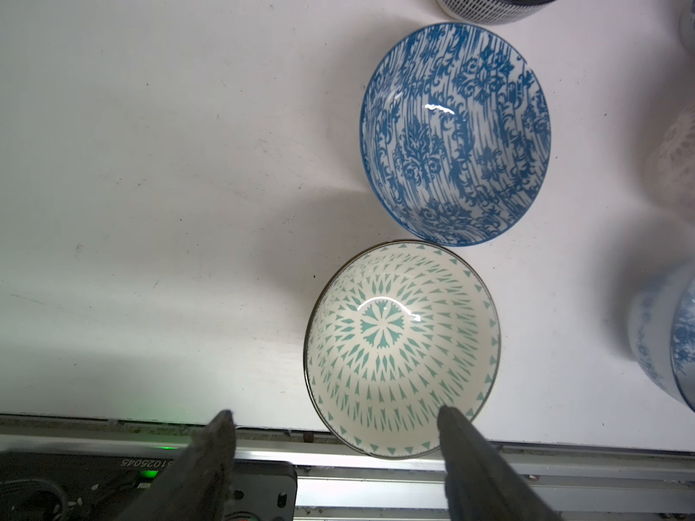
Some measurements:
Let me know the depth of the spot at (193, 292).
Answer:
About 20 cm
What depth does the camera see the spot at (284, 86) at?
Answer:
About 20 cm
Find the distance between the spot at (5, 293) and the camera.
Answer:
About 18 cm
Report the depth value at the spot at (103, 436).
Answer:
About 19 cm
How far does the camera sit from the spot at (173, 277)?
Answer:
About 20 cm
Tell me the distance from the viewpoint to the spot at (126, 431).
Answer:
About 20 cm
